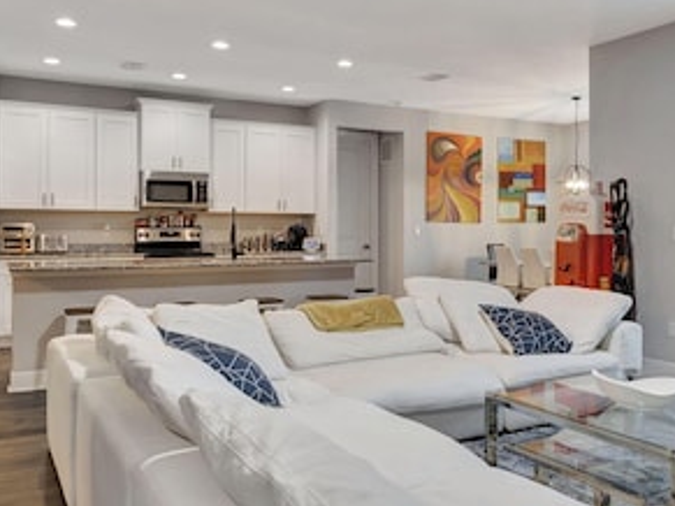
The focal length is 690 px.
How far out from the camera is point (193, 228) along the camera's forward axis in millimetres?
8004

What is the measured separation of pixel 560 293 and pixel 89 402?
305 centimetres

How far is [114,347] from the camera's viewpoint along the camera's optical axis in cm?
231

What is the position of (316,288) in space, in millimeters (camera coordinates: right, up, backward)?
(-150, -286, -5726)

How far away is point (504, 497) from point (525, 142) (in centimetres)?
828

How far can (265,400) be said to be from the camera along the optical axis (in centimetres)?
262

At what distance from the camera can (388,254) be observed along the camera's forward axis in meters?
8.96

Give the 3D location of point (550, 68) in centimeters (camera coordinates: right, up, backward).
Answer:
(202, 174, -626)

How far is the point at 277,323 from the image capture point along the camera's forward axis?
144 inches

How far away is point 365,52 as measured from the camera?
5.92 metres

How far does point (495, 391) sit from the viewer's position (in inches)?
129

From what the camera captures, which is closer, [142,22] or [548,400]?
[548,400]

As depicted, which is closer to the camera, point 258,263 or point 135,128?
point 258,263

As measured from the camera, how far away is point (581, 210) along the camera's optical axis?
5.57m

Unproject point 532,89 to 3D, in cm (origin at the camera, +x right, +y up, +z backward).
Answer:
(213, 178, -724)

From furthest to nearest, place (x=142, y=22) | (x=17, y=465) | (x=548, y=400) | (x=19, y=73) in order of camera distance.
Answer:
(x=19, y=73) → (x=142, y=22) → (x=17, y=465) → (x=548, y=400)

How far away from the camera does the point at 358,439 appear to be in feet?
7.28

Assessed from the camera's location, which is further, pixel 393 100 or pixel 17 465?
pixel 393 100

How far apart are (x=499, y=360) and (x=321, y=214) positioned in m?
4.89

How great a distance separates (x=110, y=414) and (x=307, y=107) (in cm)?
697

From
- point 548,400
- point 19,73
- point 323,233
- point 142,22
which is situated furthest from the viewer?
point 323,233

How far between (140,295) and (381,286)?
4.43 meters

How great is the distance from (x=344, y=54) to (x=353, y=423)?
14.1 ft
